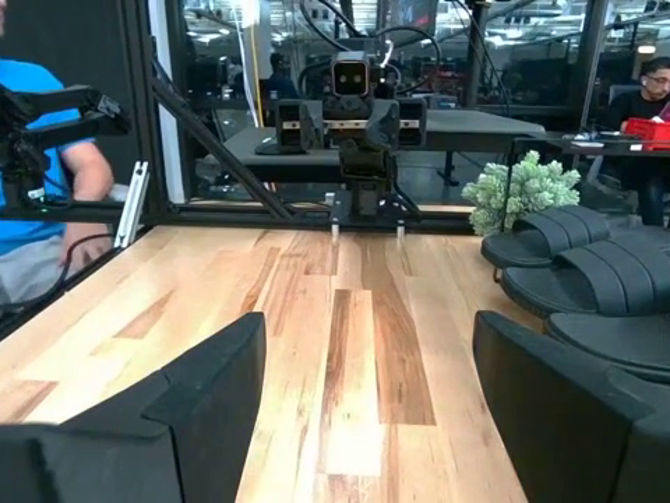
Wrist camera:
farther from viewpoint the point at <55, 139> vs the point at <376, 69>: point at <55, 139>
more distant: the point at <445, 391> or the point at <563, 373>: point at <445, 391>
deeper object, the point at <64, 403> vs the point at <415, 98>: point at <415, 98>
